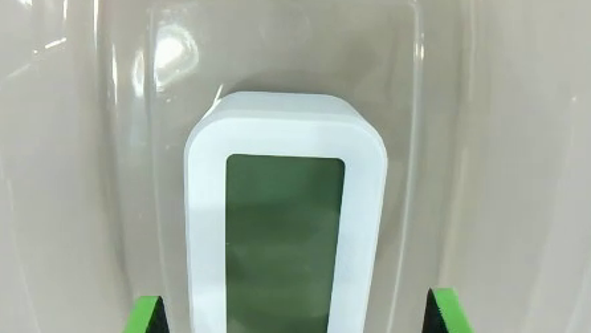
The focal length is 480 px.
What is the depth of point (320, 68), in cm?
19.7
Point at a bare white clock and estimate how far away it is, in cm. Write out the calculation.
Pixel: (285, 250)
Edges: (189, 250), (374, 254)
Apparent size = √((374 − 189)² + (254 − 250)²) = 185 px
Physical size ≈ 6.7 cm
Depth = focal length × physical size / apparent size = 480 × 6.7 / 185 = 17.4 cm
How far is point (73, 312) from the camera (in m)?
0.240
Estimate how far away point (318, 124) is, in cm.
15.7
